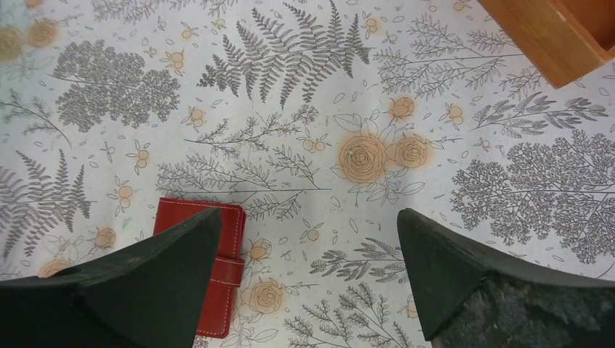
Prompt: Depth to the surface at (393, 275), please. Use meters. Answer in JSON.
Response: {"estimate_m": 0.256}

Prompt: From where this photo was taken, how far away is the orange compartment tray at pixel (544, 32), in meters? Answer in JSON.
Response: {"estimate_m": 0.240}

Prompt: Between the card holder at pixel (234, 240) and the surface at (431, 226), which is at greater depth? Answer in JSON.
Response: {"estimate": "card holder at pixel (234, 240)"}

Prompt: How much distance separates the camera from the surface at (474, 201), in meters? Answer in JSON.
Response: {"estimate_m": 0.258}

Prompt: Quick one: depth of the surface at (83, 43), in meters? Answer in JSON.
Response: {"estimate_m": 0.299}

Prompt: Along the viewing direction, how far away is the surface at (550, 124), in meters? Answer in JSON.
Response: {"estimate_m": 0.260}

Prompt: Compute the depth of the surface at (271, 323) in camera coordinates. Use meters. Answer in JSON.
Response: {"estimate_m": 0.258}

